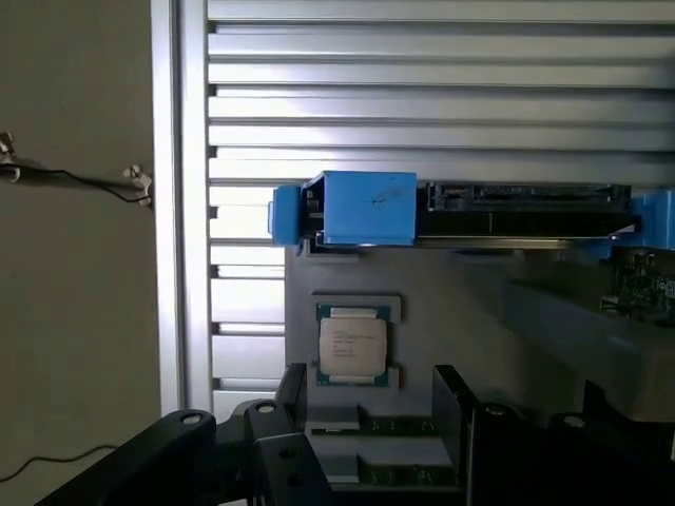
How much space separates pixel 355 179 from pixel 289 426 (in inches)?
2.56

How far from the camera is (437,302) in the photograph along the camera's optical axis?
26.8cm

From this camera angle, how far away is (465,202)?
0.392 ft

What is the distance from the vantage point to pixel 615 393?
0.144 m

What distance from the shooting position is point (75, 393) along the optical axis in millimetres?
1140

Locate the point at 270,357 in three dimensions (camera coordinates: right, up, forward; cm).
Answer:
(-4.5, -6.7, 28.0)

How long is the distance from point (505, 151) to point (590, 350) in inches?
5.91

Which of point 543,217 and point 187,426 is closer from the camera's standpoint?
point 187,426

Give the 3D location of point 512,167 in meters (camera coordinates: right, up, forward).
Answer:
(0.114, 0.059, 0.268)

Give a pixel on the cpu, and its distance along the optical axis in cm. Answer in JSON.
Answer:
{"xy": [353, 346], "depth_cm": 25.6}

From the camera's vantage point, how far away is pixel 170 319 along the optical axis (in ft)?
0.906

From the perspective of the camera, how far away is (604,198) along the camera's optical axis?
11.8 cm

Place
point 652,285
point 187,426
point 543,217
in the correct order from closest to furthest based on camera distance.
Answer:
point 187,426 → point 543,217 → point 652,285

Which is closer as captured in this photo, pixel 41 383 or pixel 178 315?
pixel 178 315

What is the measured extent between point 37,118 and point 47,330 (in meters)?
0.572

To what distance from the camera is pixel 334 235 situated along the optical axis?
0.114 meters

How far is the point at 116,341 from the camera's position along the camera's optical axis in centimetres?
111.9

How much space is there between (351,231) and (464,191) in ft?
0.115
